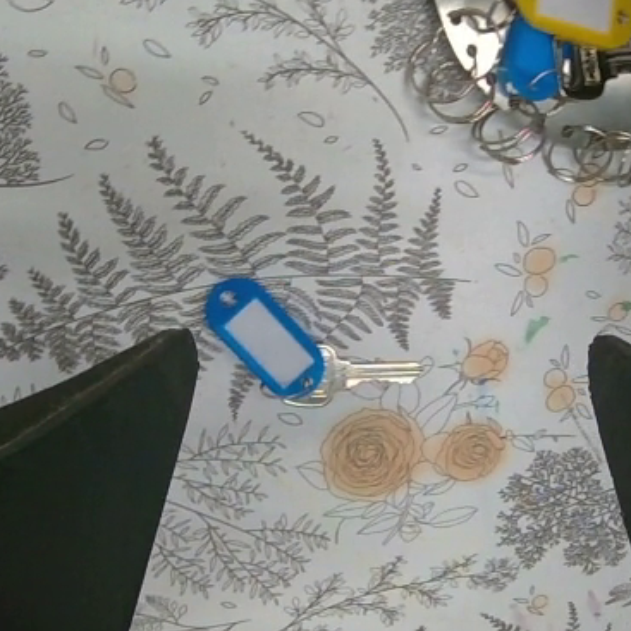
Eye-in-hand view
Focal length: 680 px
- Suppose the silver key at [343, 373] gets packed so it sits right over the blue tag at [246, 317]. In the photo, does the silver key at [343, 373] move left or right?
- Left
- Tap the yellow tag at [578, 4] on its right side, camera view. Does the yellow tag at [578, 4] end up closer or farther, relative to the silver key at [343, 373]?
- Closer
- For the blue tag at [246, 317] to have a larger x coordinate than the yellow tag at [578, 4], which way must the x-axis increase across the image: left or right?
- Left
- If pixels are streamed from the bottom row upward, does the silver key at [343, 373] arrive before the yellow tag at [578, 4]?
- Yes
